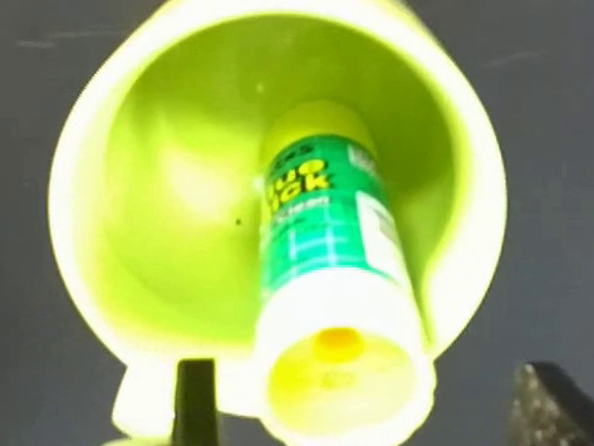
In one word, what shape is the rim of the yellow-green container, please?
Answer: Round
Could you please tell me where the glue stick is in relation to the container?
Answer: In the yellow-green container
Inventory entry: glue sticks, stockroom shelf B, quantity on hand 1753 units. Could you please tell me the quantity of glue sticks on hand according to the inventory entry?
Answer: The inventory entry lists 1753 units on hand.
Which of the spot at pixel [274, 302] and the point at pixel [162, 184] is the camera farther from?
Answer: The point at pixel [162, 184]
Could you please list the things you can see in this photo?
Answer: A glue stick, a yellow-green container, a dark surface and parts of the gripper are in view.
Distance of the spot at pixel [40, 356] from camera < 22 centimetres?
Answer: No
